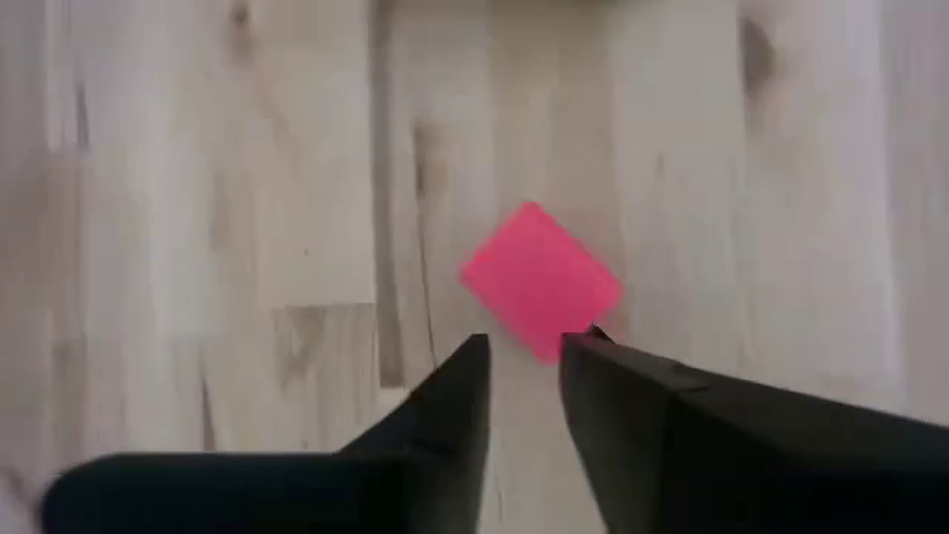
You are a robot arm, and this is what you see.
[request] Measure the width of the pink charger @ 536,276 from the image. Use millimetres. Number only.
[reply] 37
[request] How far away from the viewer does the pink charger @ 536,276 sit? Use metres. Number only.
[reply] 0.136
